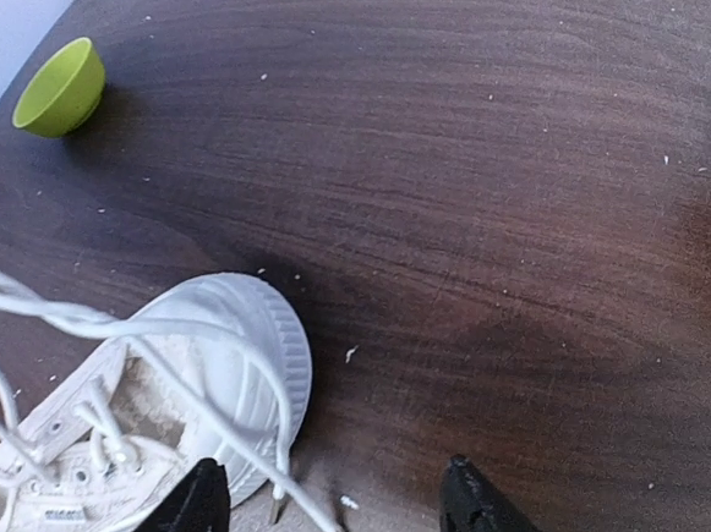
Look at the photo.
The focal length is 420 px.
Query: With the camera as the reference point, is the green bowl at (x=63, y=94) closer or farther than the shoe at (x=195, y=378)?
Result: farther
Query: In the image, which vertical direction moves the gripper away from the green bowl at (x=63, y=94)?
Result: down
Query: For the shoe, the stationary target, which direction must the green bowl at (x=63, y=94) be moved horizontally in the image?
Result: right
